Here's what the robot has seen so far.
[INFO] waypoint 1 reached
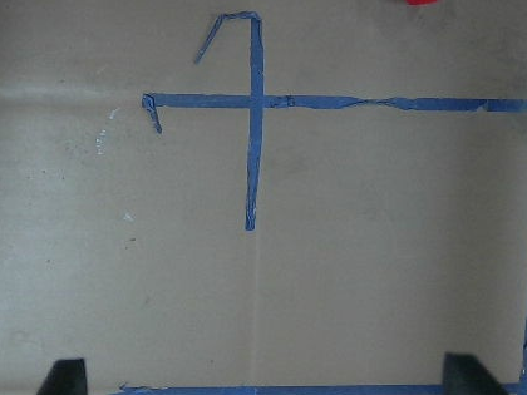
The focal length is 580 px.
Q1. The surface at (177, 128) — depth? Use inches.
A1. 17.3

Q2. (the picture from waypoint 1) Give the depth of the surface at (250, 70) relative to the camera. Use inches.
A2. 17.2

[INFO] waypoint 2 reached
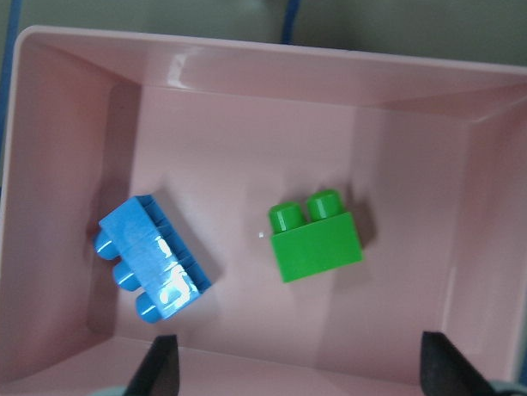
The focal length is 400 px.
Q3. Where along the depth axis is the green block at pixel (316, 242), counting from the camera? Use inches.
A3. 11.9

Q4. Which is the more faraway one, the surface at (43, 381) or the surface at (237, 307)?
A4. surface at (237, 307)

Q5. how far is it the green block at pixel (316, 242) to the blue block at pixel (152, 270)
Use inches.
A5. 5.1

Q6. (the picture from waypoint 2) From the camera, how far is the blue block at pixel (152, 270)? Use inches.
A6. 12.4

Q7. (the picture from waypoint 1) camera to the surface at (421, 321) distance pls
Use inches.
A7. 19.7

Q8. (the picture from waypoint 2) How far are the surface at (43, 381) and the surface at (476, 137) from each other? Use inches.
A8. 14.3

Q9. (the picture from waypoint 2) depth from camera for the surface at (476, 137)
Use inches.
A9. 11.9

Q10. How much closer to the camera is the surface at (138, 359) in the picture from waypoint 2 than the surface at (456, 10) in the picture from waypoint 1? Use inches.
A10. 4.8

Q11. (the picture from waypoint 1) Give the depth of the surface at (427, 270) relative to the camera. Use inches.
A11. 19.4

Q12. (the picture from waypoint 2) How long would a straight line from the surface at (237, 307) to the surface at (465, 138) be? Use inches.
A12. 9.2

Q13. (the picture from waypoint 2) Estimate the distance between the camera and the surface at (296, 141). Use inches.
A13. 13.1

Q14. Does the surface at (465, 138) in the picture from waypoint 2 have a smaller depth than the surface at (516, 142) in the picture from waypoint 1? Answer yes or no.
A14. yes

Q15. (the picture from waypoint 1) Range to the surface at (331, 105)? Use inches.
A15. 17.8

